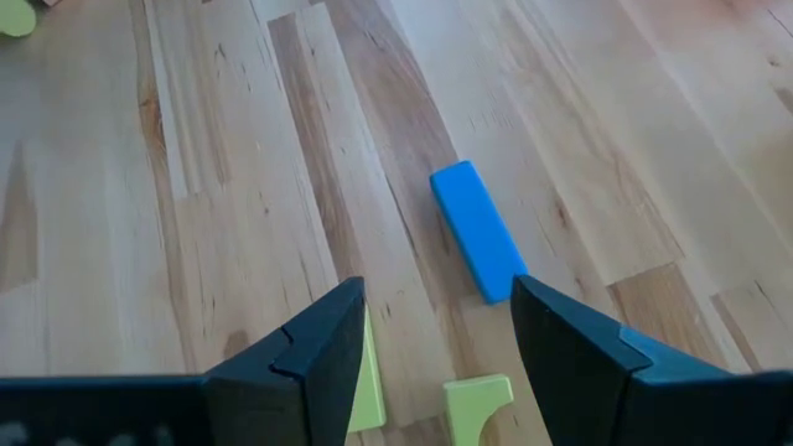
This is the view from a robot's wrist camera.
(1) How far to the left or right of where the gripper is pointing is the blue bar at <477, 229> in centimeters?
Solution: 2.8 cm to the right
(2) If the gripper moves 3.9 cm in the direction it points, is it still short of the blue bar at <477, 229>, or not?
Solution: Yes
